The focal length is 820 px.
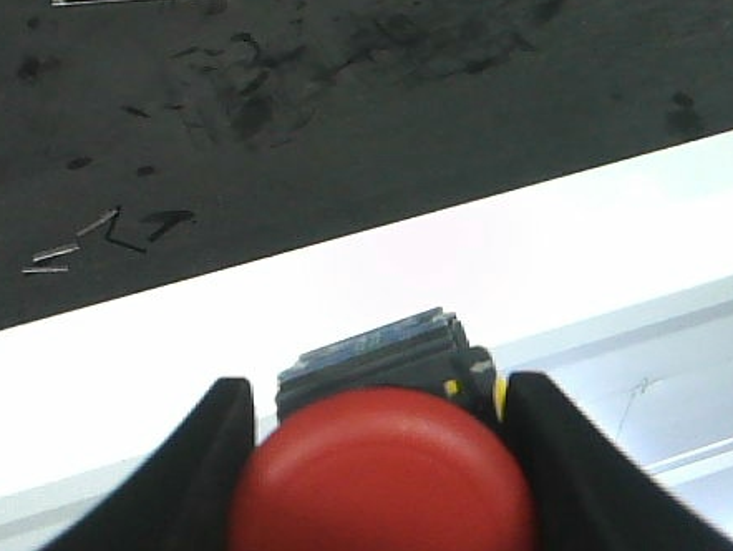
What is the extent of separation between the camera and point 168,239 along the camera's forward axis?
0.342 metres

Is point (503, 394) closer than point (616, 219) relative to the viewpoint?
Yes

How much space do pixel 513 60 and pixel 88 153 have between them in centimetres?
20.4

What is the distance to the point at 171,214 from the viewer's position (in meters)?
0.350

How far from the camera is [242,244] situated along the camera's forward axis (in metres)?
0.337

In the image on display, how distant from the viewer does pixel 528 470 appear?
0.101 m

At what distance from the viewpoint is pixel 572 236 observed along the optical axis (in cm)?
29.9

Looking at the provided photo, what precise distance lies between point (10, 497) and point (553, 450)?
0.741 ft

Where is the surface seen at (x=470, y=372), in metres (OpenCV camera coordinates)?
(0.014, 0.013, 0.112)

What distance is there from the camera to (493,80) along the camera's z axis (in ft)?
1.258

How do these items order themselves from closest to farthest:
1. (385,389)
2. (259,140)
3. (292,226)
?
(385,389) → (292,226) → (259,140)

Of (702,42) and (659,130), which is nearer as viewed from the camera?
(659,130)

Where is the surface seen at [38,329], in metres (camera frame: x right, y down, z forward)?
(-0.112, 0.018, 0.286)

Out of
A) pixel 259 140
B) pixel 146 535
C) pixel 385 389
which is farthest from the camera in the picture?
pixel 259 140

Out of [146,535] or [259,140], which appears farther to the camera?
[259,140]

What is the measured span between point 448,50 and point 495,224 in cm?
13.4

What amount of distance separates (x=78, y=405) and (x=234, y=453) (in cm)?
19.4

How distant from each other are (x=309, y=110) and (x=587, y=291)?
0.160m

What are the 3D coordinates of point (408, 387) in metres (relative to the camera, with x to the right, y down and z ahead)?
(0.006, 0.015, 0.109)

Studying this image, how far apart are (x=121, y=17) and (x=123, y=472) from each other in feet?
0.854

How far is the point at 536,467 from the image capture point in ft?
0.323

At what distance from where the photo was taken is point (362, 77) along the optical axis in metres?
0.392

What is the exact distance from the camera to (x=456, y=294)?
0.290 meters
